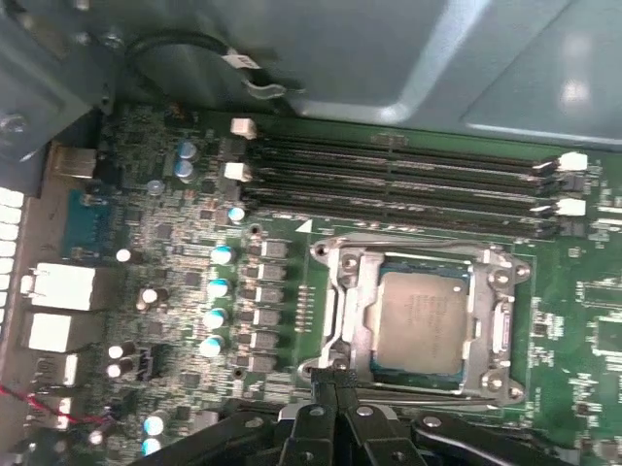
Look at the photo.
Pixel x=279, y=358 is how far from the camera? Reply in plain English. That's 7.1 inches.
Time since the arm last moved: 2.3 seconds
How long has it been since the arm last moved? It has been 2.3 seconds since the arm last moved.
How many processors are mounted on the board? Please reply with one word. One
Looking at this photo, would you say pixel x=29, y=348 is nearer to the camera than pixel x=444, y=31? no
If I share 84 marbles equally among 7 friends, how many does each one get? Each friend gets 12 marbles.
does the camera sit more than 4 inches from pixel x=22, y=447 yes
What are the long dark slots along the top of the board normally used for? Holding memory modules
How far off is the cpu at x=420, y=323 from whoever took this picture? Reply in plain English. That's 6.8 inches.
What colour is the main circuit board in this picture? Green
